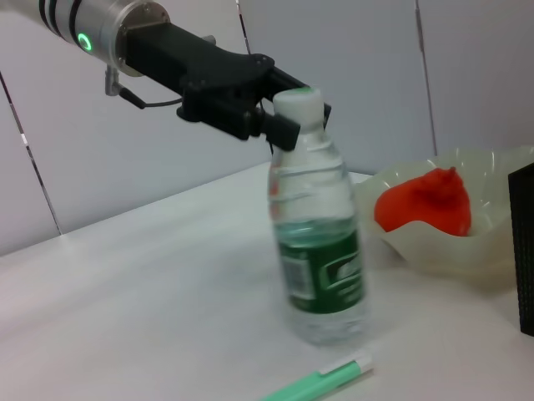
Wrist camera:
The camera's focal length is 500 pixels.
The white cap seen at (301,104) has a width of 0.031 m.
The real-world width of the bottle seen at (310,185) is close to 0.057 m.
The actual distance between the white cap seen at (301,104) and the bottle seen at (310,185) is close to 0.053 m.
